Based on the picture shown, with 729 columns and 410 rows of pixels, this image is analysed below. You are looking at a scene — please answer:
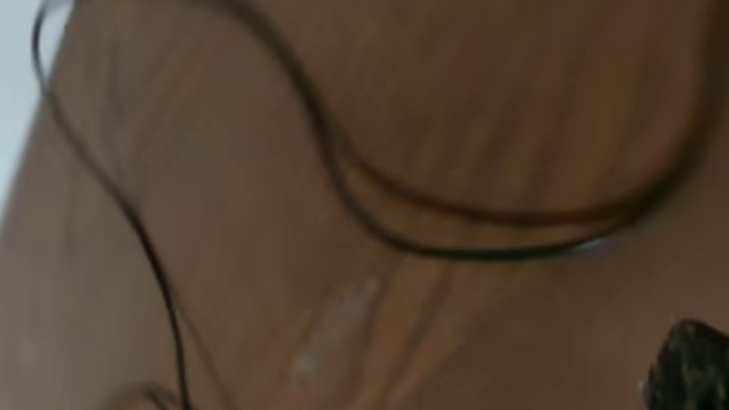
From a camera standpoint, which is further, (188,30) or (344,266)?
(188,30)

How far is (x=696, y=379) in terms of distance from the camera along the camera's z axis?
0.306 ft

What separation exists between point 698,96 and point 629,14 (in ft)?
0.11

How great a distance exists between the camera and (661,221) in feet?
0.81

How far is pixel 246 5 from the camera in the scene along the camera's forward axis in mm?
361

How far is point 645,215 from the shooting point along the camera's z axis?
0.822 ft

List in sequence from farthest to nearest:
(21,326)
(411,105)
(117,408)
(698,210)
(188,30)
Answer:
(21,326), (117,408), (188,30), (411,105), (698,210)

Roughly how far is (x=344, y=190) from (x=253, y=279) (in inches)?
3.27

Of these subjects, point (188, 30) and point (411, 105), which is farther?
point (188, 30)

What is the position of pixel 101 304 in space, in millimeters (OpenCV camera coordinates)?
(-182, 69, 488)

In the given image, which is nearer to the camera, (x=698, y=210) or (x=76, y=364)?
(x=698, y=210)

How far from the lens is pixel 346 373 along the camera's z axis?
0.35 m

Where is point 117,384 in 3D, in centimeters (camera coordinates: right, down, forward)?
(-16.8, 12.1, 48.5)

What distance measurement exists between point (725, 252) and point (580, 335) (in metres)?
0.06

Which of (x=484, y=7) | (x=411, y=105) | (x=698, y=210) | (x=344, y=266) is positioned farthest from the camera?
(x=344, y=266)

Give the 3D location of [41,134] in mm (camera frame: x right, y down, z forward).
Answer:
(-248, -53, 527)

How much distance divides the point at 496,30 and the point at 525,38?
0.040 feet

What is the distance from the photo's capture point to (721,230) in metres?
0.24

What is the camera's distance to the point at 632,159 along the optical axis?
0.25m

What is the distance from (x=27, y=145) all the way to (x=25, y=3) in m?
0.12

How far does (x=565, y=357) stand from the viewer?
275 mm

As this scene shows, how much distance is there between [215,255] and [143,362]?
11.1 cm

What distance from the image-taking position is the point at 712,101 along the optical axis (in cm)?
23.3
